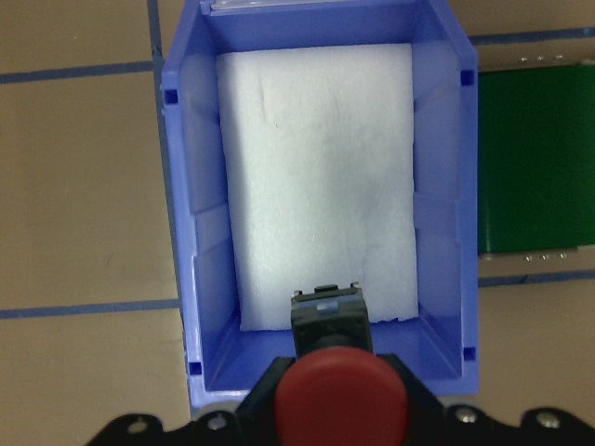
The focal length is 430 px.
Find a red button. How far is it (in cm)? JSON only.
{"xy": [339, 397], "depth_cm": 12.1}
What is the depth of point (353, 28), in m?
0.36
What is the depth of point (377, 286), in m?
0.40
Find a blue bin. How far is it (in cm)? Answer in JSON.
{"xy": [434, 343], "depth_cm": 35.2}
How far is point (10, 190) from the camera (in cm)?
42.6
